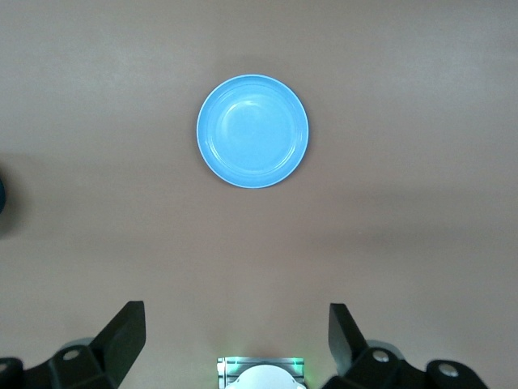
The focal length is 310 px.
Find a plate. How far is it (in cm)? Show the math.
Location: (252, 132)
Edges: (252, 74), (252, 188)
Size in the image = 188 - 74 = 114 px
Real size ~ 20.0 cm
Distance = focal length * real size / size in the image = 310 * 20.0 / 114 = 54.4 cm
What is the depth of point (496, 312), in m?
0.66
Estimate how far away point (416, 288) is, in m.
0.65
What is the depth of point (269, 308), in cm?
67.1
